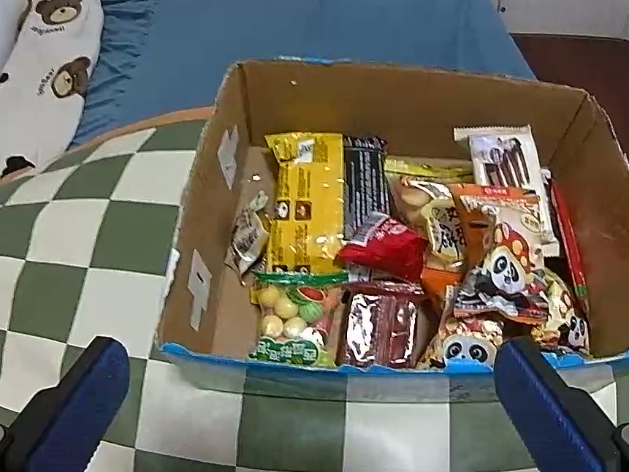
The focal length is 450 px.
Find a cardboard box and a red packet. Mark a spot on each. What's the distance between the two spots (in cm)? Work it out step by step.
Cardboard box: at (620, 225), depth ≈ 30.8 cm
Red packet: at (383, 247), depth ≈ 31.5 cm
Difference across the image ≈ 20.6 cm
Depth difference = 31.5 − 30.8 = 0.7 cm
Straight-line distance = √(difference across the image² + depth difference²) = √(20.6² + 0.7²) = 20.6 cm
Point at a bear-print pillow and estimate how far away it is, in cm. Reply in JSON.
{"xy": [28, 86], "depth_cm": 104.6}
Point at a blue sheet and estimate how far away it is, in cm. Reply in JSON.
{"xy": [306, 20], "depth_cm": 119.7}
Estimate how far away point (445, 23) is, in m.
1.12
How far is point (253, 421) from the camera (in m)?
0.30
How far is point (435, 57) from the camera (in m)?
1.04
